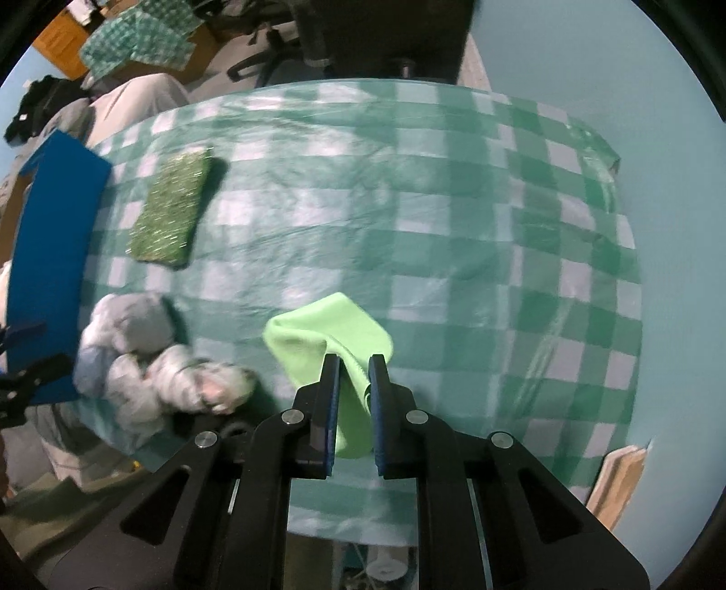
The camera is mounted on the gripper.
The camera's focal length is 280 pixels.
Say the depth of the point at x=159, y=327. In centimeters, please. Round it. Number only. 17
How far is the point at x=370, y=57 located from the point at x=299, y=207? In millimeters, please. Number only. 947
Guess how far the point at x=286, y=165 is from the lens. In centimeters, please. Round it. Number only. 19
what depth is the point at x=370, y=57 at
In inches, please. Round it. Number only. 28
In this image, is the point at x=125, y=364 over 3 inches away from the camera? yep
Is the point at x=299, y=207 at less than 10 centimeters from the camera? nope
